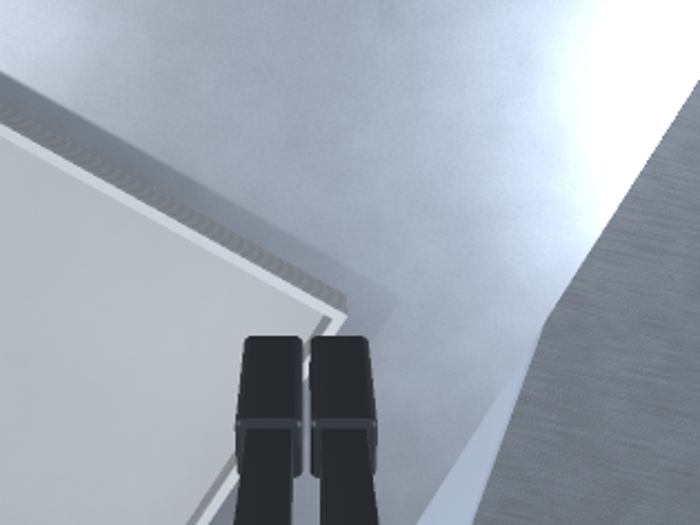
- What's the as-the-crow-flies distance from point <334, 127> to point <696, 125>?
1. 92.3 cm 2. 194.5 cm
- 1
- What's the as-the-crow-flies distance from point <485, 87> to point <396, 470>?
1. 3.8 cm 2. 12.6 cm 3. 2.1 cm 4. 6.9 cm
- 2
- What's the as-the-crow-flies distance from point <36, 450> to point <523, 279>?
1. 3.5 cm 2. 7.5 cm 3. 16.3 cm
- 3
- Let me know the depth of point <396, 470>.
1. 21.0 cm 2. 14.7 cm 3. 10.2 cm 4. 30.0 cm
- 4
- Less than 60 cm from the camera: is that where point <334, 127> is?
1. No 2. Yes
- 2
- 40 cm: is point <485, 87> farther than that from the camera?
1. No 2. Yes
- 1
